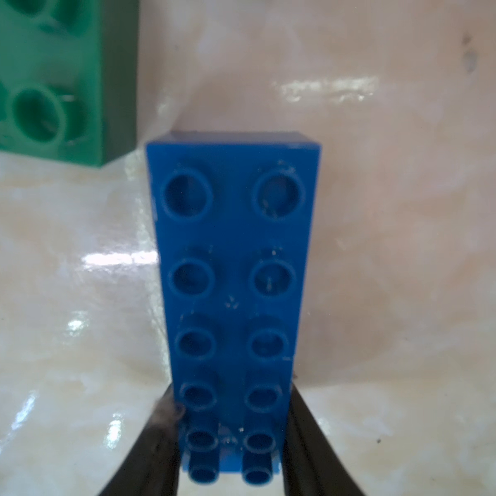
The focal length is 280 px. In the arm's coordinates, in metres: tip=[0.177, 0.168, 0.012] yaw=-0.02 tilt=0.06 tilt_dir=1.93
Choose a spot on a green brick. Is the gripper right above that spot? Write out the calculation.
Green brick: pixel (3, 75)
Where the gripper would land: (226, 402)
Offset right in the picture ~ -0.037 m
Offset up in the picture ~ 0.090 m
Picture right, in the arm's axes = (cos(yaw), sin(yaw)) = (cos(-0.02), sin(-0.02)) = (1.000, -0.020)
Picture up, in the arm's axes = (-sin(yaw), cos(yaw)) = (0.020, 1.000)
Move = offset right * picture right + offset up * picture up = -0.037 * (1.000, -0.020) + 0.090 * (0.020, 1.000) = (-0.035, 0.091) m
New position = tip + move = (0.177, 0.168) + (-0.035, 0.091) = (0.142, 0.259) m
Length of the move = sqrt((-0.035)**2 + 0.091**2) = 0.097 m
Lined up (within 0.02 m)? 0.097 >= 0.02, so no
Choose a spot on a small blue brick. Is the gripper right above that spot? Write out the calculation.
Small blue brick: pixel (238, 400)
Where the gripper would land: (226, 402)
Offset right in the picture ~ 0.004 m
Offset up in the picture ~ 0.015 m
Picture right, in the arm's axes = (cos(yaw), sin(yaw)) = (cos(-0.02), sin(-0.02)) = (1.000, -0.020)
Picture up, in the arm's axes = (-sin(yaw), cos(yaw)) = (0.020, 1.000)
Move = offset right * picture right + offset up * picture up = 0.004 * (1.000, -0.020) + 0.015 * (0.020, 1.000) = (0.004, 0.015) m
New position = tip + move = (0.177, 0.168) + (0.004, 0.015) = (0.181, 0.183) m
Length of the move = sqrt(0.004**2 + 0.015**2) = 0.016 m
Lined up (within 0.02 m)? 0.016 < 0.02, so yes
